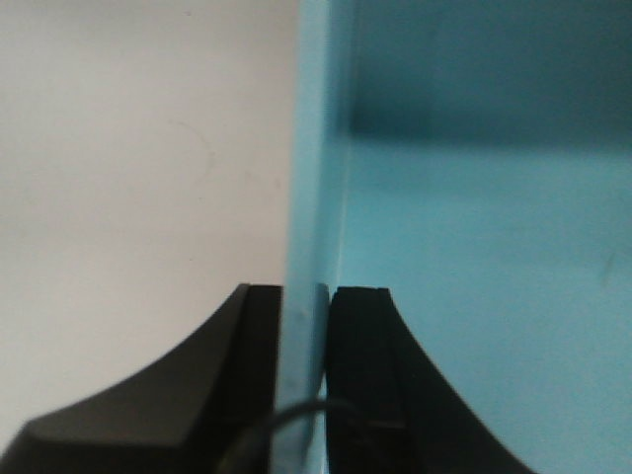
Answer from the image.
the spot at (540, 427) observed depth: 20 centimeters
farther one between the spot at (389, 277) and the spot at (391, 447): The spot at (389, 277)
the spot at (155, 353) depth: 28 centimeters
line length the spot at (540, 427) to the spot at (535, 126): 12 centimeters
camera range to the spot at (317, 197): 15 centimeters
the spot at (535, 126) camera range: 19 centimeters
depth to the spot at (308, 320): 8 centimeters
